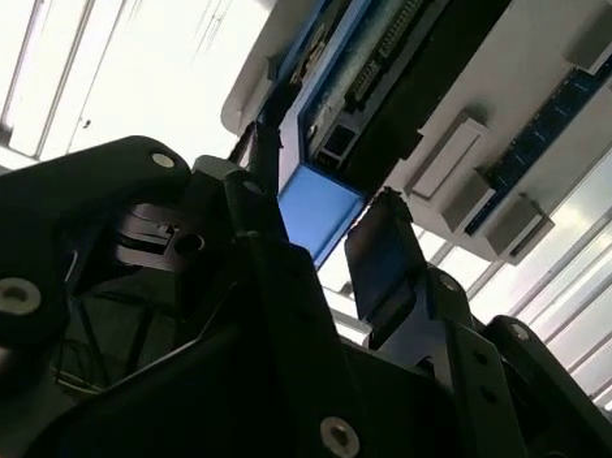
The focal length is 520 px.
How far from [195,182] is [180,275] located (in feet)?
0.069

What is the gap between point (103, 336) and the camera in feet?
4.483

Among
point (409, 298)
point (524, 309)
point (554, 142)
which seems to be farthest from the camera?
point (524, 309)

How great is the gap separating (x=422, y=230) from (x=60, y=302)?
0.300 m

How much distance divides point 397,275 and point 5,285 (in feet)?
0.292

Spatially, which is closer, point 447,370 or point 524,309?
point 447,370

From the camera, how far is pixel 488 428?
7.9 centimetres

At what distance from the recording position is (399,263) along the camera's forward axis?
0.130 m

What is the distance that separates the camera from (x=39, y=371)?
2.48 inches

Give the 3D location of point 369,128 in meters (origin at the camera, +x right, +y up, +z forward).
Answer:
(0.017, 0.027, 0.140)

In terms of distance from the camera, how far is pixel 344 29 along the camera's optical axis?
0.531ft

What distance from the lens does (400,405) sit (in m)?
0.084

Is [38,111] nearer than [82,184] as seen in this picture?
No

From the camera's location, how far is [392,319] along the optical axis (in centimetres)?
12.3

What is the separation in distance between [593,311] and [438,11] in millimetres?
341

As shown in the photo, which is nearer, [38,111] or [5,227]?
[5,227]

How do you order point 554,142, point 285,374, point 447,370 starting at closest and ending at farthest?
1. point 285,374
2. point 447,370
3. point 554,142

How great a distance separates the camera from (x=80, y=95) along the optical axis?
288 mm

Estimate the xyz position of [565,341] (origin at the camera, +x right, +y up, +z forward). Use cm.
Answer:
(20.0, -8.7, 40.5)

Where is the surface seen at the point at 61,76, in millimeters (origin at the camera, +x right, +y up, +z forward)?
(-137, 86, 281)

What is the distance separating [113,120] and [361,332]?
22.6 centimetres

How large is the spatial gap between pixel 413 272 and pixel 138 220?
0.215ft

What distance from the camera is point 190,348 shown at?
7.7cm
